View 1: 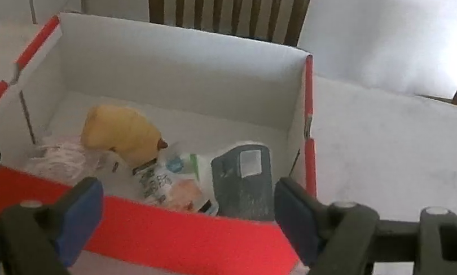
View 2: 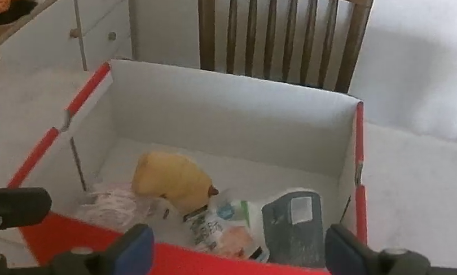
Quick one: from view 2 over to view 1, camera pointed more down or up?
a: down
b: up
a: down

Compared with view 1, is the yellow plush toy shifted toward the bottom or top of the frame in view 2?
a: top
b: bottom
b: bottom

